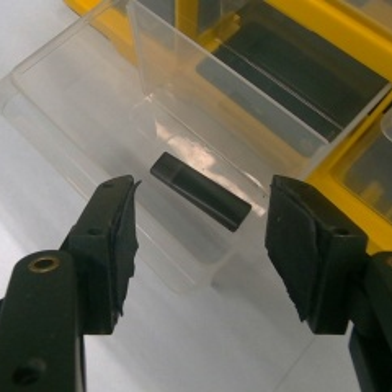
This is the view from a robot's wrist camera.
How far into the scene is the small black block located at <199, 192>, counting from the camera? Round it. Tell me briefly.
The camera is 21 centimeters from the small black block located at <199, 192>.
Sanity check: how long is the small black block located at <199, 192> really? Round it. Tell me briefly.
Somewhere around 6 centimeters.
